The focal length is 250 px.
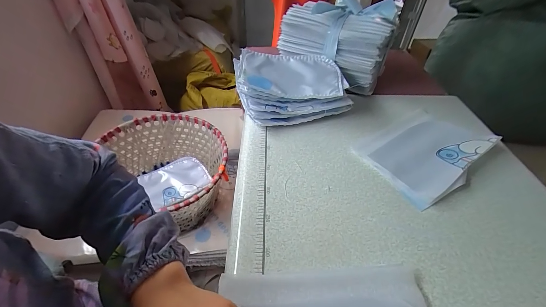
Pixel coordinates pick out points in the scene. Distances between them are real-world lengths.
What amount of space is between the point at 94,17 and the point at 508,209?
4.923 ft

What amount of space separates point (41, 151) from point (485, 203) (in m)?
0.60

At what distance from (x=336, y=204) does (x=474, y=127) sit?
0.34 m

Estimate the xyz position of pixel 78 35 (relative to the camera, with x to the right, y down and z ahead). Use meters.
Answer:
(-0.877, -0.532, 1.144)

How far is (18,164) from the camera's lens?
253 millimetres

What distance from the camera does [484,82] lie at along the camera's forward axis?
1563 mm

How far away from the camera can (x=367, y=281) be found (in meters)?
0.30

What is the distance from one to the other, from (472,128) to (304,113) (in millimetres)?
326

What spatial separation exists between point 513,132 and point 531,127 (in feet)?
0.29

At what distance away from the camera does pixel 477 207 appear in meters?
0.39

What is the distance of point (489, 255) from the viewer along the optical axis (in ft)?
1.09

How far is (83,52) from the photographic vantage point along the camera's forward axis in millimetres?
1190

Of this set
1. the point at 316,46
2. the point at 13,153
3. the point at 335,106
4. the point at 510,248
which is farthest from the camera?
the point at 316,46

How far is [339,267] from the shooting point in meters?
0.32

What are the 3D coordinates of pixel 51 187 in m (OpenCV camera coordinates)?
(-0.246, 0.037, 0.281)

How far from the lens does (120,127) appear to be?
2.838 feet

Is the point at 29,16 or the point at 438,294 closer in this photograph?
the point at 438,294

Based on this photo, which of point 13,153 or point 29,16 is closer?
point 13,153

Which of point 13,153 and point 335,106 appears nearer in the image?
point 13,153

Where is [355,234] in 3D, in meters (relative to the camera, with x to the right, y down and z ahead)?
(0.114, 0.112, 0.351)

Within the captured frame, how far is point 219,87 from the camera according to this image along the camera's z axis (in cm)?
158.7

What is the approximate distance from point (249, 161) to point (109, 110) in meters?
1.19

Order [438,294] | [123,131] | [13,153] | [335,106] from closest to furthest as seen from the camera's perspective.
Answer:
[13,153] < [438,294] < [335,106] < [123,131]
